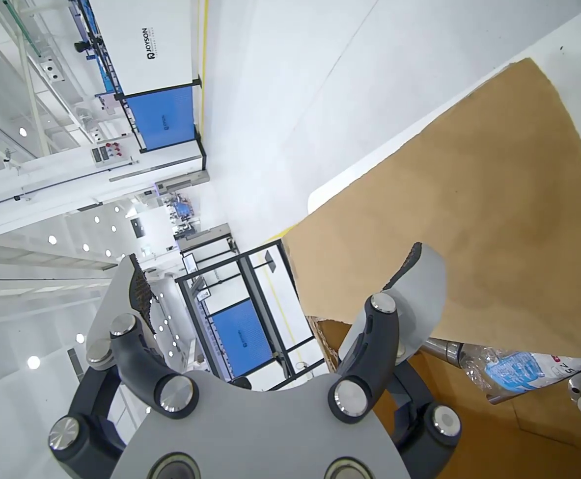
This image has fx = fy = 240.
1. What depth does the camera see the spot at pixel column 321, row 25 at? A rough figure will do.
1.1 m.
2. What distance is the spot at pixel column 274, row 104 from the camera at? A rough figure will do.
1.8 m.
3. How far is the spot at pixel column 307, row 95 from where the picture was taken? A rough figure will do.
1.4 m.
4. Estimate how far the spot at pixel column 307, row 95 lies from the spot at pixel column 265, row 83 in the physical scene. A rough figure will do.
0.6 m.
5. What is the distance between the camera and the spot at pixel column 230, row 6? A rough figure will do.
1.7 m.
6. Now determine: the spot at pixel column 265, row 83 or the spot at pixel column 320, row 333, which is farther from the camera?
The spot at pixel column 265, row 83.
